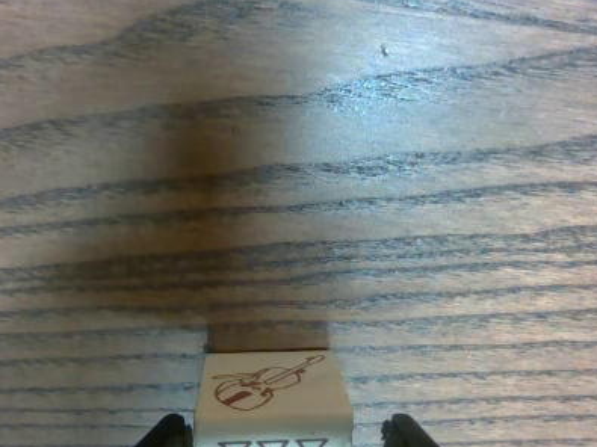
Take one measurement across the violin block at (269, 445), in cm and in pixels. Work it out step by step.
Actual span ≈ 2.9 cm
Edge pixels: (195, 445), (351, 445)
Span in pixels = 351 − 195 = 156 px
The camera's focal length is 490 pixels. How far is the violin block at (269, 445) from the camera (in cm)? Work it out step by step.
Depth = focal length × actual span / span in pixels = 490 × 2.9 / 156 = 9.1 cm
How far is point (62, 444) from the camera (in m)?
0.124
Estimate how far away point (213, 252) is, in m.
0.114
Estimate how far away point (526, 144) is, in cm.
11.2
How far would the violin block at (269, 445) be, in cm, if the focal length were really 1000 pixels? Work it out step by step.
Depth = focal length × actual span / span in pixels = 1000 × 2.9 / 156 = 18.6 cm
